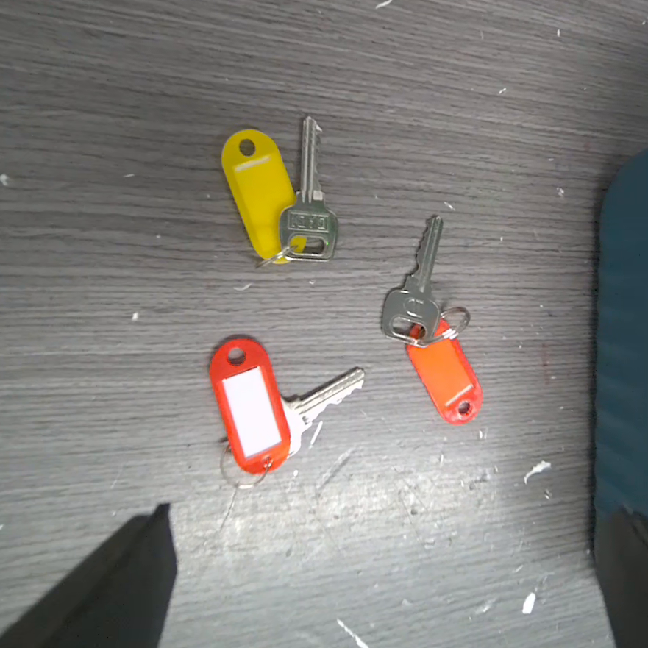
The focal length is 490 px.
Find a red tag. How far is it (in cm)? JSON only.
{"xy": [240, 368], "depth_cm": 18.6}
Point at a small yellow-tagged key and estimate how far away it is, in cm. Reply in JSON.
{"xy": [254, 169], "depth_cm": 18.6}
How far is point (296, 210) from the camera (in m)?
0.191
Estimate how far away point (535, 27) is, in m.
0.232
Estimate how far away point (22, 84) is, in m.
0.163
